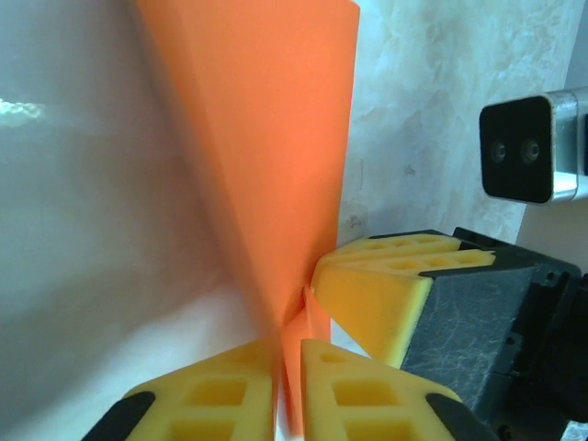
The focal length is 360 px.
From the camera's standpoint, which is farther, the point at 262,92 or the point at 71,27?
the point at 262,92

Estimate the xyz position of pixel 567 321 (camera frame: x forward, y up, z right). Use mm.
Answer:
(116, -32, 90)

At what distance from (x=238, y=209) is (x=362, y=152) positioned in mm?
71

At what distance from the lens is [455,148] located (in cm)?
23.6

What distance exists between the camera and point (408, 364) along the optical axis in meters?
0.11

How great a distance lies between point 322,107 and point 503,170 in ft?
0.25

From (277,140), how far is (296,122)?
0.39 inches

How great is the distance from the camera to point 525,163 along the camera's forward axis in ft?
0.42

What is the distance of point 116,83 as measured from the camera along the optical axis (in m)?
0.08

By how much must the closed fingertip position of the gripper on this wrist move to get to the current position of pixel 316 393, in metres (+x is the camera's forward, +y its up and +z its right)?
(-0.030, 0.004, 0.004)

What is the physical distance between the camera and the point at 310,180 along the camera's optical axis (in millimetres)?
127

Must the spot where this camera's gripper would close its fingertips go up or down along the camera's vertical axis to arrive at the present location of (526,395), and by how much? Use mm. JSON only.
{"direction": "down", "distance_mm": 23}

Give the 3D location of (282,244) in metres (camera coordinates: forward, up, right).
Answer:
(0.122, -0.007, -0.002)

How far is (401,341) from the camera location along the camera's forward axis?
104mm

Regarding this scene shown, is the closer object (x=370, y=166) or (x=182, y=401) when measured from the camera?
(x=182, y=401)

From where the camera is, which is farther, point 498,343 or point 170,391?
point 498,343

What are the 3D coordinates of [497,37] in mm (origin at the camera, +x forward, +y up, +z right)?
(246, 128, 144)

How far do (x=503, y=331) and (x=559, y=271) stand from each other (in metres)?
0.03

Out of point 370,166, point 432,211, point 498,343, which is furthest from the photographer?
point 432,211

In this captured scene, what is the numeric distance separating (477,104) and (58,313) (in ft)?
0.88

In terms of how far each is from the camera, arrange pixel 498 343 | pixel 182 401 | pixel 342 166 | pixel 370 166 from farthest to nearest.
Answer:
pixel 370 166 > pixel 342 166 > pixel 498 343 > pixel 182 401

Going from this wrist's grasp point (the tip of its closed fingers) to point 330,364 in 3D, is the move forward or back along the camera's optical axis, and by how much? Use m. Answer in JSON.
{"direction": "back", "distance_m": 0.020}

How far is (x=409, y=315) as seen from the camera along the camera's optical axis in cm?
10.2

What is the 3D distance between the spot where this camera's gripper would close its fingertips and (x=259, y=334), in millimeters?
41

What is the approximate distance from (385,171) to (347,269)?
74 millimetres

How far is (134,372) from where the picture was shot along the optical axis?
0.10 m

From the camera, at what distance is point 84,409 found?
90 millimetres
